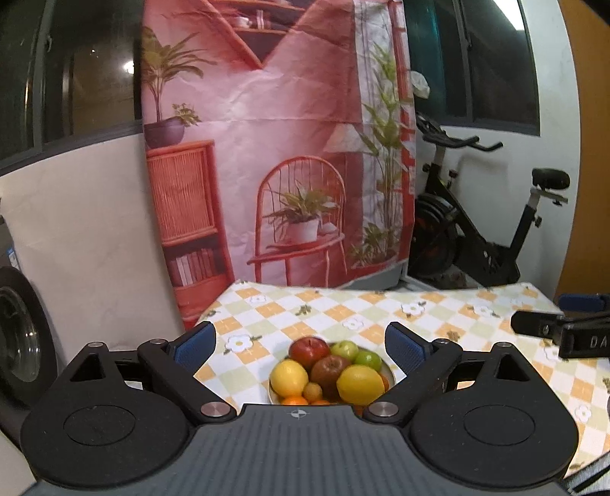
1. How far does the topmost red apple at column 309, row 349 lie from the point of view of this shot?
43.4 cm
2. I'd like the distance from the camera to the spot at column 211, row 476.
3.9 cm
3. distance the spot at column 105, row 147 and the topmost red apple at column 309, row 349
103.6 cm
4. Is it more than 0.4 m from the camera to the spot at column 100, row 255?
Yes
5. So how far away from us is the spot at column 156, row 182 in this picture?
75.3 cm
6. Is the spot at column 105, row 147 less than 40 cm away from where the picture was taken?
No
